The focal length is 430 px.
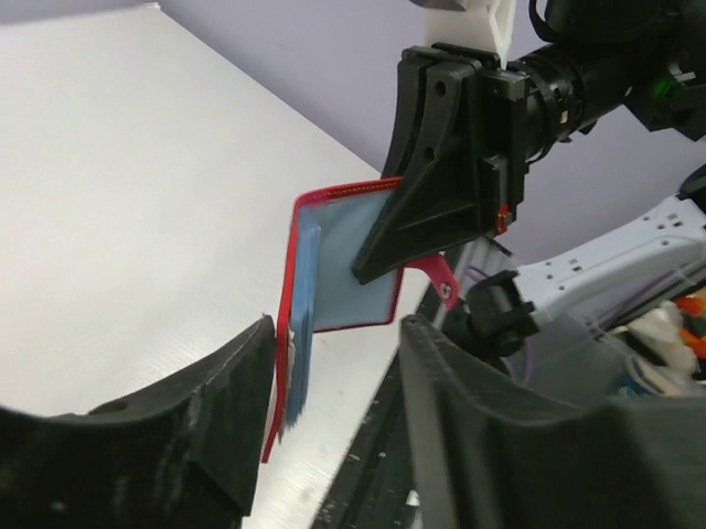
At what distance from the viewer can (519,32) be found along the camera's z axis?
2.060ft

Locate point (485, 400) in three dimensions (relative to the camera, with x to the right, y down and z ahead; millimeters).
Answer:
(22, 22, 74)

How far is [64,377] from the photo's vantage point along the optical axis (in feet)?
1.239

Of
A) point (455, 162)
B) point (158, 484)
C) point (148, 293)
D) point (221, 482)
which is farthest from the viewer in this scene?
point (148, 293)

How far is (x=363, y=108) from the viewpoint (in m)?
0.783

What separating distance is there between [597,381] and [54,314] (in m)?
0.781

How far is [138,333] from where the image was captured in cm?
43.0

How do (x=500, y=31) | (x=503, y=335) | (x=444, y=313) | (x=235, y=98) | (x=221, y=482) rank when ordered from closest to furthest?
(x=221, y=482), (x=500, y=31), (x=503, y=335), (x=444, y=313), (x=235, y=98)

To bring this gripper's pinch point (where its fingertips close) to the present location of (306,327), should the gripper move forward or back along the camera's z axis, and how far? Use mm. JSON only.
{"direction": "forward", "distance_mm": 29}

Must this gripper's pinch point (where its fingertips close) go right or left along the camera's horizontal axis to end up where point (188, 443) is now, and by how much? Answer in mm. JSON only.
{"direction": "left", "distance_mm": 22}

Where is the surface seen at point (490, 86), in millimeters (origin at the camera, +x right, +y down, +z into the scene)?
(65, -89, 207)

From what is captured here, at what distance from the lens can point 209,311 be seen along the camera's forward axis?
480 millimetres

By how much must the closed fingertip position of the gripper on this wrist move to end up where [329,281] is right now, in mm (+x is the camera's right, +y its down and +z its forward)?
(-9, -12, 102)

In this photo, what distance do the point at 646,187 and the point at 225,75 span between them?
0.729 metres

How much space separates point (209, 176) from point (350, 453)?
40.9 centimetres

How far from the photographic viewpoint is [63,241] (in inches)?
17.75

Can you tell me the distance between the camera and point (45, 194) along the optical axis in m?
0.474

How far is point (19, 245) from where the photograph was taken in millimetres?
428

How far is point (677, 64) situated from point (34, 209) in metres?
0.571

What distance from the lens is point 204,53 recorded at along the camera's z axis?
0.785m

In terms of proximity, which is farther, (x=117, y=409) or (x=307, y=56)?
(x=307, y=56)

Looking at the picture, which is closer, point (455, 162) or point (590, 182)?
point (455, 162)

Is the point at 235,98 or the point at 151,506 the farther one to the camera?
the point at 235,98

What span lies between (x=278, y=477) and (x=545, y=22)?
419 millimetres

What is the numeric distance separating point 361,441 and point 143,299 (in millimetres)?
279

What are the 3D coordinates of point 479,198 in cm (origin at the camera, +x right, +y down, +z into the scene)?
(6.9, -4.0, 24.2)

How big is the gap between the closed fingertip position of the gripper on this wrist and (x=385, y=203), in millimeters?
110
